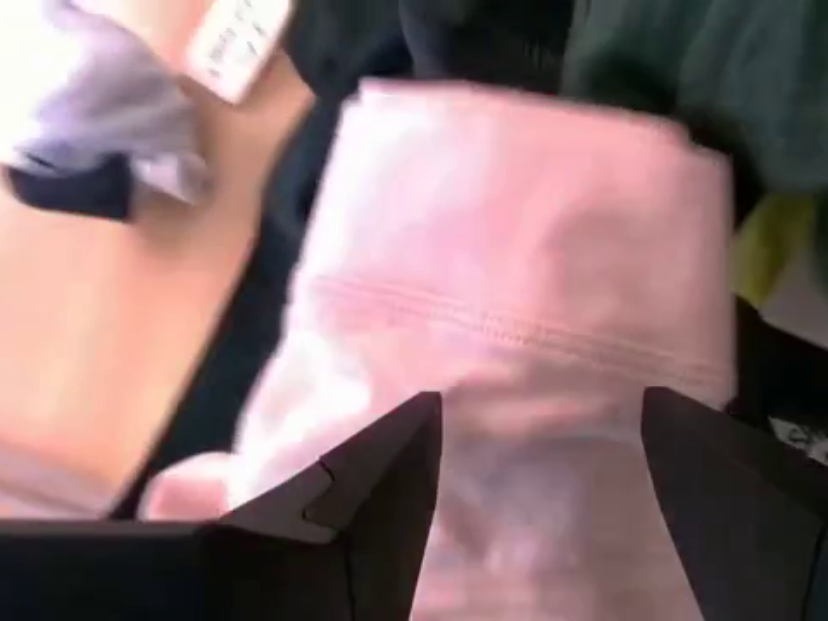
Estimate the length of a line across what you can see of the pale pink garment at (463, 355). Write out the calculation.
Physical size ≈ 10.2 cm
Endpoints: (286, 331), (732, 393)
Size in the image = sqrt((732 - 286)^2 + (393 - 331)^2) = 450 px
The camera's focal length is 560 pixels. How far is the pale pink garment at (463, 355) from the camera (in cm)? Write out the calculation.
Distance from the camera = focal length * physical size / size in the image = 560 * 10.2 / 450 = 12.7 cm
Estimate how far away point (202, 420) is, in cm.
21.8
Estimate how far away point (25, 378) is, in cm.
23.7
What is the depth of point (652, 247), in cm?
11.5
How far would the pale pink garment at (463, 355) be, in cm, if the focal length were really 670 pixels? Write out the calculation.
Distance from the camera = focal length * physical size / size in the image = 670 * 10.2 / 450 = 15.2 cm
